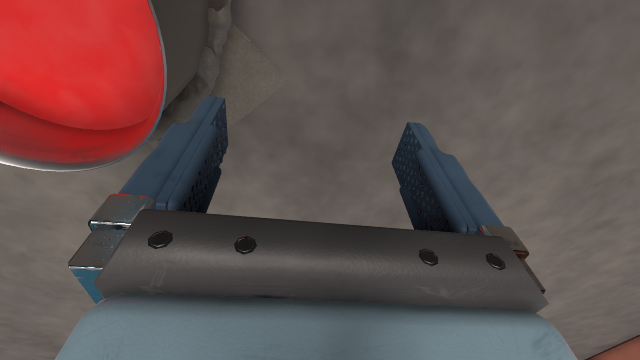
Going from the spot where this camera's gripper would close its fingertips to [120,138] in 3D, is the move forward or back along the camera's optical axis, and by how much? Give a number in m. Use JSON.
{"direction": "forward", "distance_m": 0.141}

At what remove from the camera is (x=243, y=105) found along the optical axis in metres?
0.398

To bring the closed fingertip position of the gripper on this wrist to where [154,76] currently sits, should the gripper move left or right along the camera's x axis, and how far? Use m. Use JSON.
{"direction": "left", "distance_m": 0.169}

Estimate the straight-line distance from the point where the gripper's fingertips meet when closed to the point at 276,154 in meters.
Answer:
0.314

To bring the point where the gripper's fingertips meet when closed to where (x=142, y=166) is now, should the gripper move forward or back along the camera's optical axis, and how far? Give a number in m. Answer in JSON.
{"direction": "back", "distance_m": 0.062}

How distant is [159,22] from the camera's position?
0.683 ft

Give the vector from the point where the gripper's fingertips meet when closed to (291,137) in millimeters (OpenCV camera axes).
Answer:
(-43, -42, 287)

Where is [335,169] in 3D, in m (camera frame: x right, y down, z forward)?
(0.027, -0.018, 0.484)

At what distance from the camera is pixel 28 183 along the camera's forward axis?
47.0cm

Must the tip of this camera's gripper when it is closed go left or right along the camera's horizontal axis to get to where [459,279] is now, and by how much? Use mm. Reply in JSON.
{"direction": "right", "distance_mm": 34}

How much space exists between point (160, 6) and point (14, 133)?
221mm

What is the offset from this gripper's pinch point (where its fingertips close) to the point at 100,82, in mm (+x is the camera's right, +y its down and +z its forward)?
(-226, -76, 135)

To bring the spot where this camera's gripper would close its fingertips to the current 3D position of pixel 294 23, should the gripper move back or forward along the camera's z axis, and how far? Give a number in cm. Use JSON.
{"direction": "forward", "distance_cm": 18.4}

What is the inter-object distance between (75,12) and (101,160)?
13.3 cm

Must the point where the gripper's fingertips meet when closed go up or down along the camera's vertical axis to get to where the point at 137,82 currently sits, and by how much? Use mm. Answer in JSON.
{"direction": "up", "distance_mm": 76}

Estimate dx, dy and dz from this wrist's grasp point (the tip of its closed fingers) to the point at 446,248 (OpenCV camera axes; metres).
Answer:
(0.034, 0.043, -0.082)

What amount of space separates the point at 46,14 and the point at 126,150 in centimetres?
13.5

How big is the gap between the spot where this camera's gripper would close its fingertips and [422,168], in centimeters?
6.0

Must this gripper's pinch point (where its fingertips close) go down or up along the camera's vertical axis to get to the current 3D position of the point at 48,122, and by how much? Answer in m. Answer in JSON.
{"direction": "up", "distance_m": 0.039}

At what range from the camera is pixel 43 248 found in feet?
1.905
